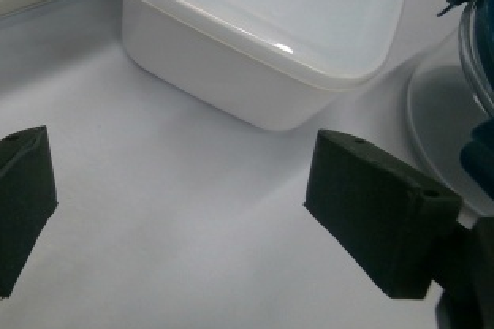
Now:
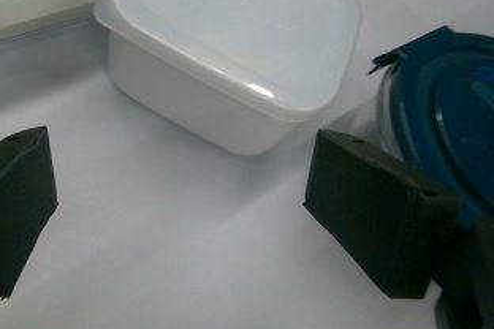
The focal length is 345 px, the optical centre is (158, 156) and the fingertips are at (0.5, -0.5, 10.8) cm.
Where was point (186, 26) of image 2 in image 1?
out of view
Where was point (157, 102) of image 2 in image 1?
[178, 75]
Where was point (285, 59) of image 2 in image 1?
[324, 18]
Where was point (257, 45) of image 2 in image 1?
[291, 3]
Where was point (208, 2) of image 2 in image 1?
out of view
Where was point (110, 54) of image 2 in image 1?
[124, 23]
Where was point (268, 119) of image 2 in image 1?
[306, 88]
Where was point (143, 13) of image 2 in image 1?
out of view
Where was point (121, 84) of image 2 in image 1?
[137, 57]
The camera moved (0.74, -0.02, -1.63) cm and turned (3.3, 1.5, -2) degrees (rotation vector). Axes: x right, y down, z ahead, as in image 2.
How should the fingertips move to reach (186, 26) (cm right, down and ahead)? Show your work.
Same point in image 1: out of view, so can't triangulate
Estimated depth: about 16.2 cm
Right of the camera = (x - centre x) * depth / focal length = (186 - 158) * 16.2 / 345 = 1.3 cm
Down from the camera = (y - centre y) * depth / focal length = (26 - 156) * 16.2 / 345 = -6.1 cm
Offset = (right, down, depth) - fingertips = (1.3, -6.1, 16.2) - (0.5, -0.5, 10.8) = (0.8, -5.6, 5.4) cm
If I closed now, would that point be between the fingertips? no
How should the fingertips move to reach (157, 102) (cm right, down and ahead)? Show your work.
Same point in image 1: (178, 75)
Lens distortion: small
Corrected for the turn = (178, 75) rotated by (-3.3, -1.5, 2) degrees = (171, 96)
Shift in x = 171 - 157 = 14 px
Pixels from centre = 171 - 158 = 13 px
Depth = (focal length * move right - pixels from centre * move ahead) / shift = (345 * 0.74 - 13 * (-1.63)) / 14 = (255.3 - (-21.19)) / 14 = 276.49 / 14 = 19.7 cm
Right of the camera = (x - centre x) * depth / focal length = (157 - 158) * 19.7 / 345 = -0.1 cm
Down from the camera = (y - centre y) * depth / focal length = (102 - 156) * 19.7 / 345 = -3.1 cm
Offset = (right, down, depth) - fingertips = (-0.1, -3.1, 19.7) - (0.5, -0.5, 10.8) = (-0.6, -2.6, 8.9) cm
If I closed now, would that point be between the fingertips? no
